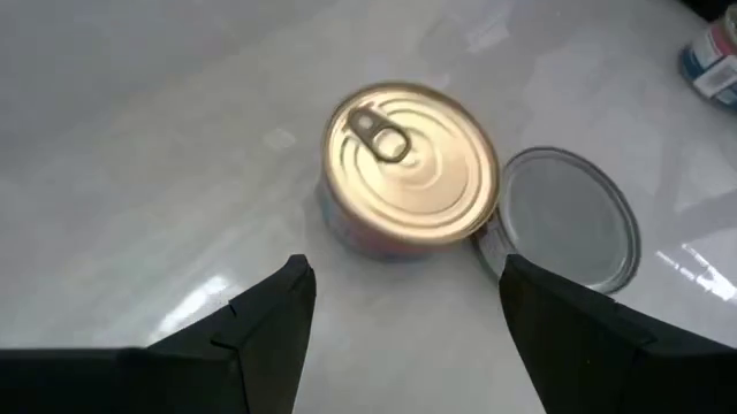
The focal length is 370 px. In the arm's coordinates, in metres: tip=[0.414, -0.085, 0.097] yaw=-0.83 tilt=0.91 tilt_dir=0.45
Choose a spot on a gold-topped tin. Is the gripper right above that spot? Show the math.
Gold-topped tin: pixel (411, 167)
Going straight down, the gripper lands at: (339, 327)
Error right in the picture: about 0.018 m
Error up in the picture: about 0.062 m
Picture right, in the arm's axes = (cos(yaw), sin(yaw)) = (cos(-0.83), sin(-0.83)) = (0.675, -0.738)
Picture up, in the arm's axes = (-sin(yaw), cos(yaw)) = (0.738, 0.675)
Move = error right * picture right + error up * picture up = 0.018 * (0.675, -0.738) + 0.062 * (0.738, 0.675) = (0.058, 0.029) m
Target = tip + move = (0.414, -0.085) + (0.058, 0.029) = (0.472, -0.056) m
Length of the move = sqrt(0.058^2 + 0.029^2) = 0.065 m
Lined up (within 0.02 m)? 0.065 >= 0.02, so no
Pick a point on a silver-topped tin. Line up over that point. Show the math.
Silver-topped tin: pixel (570, 219)
Going straight down, the gripper lands at: (339, 327)
Error right in the picture: about 0.108 m
Error up in the picture: about 0.052 m
Picture right, in the arm's axes = (cos(yaw), sin(yaw)) = (cos(-0.83), sin(-0.83)) = (0.675, -0.738)
Picture up, in the arm's axes = (-sin(yaw), cos(yaw)) = (0.738, 0.675)
Move = error right * picture right + error up * picture up = 0.108 * (0.675, -0.738) + 0.052 * (0.738, 0.675) = (0.111, -0.045) m
Target = tip + move = (0.414, -0.085) + (0.111, -0.045) = (0.525, -0.130) m
Length of the move = sqrt(0.111^2 + (-0.045)^2) = 0.120 m
Lined up before the move (within 0.02 m)? 0.120 >= 0.02, so no
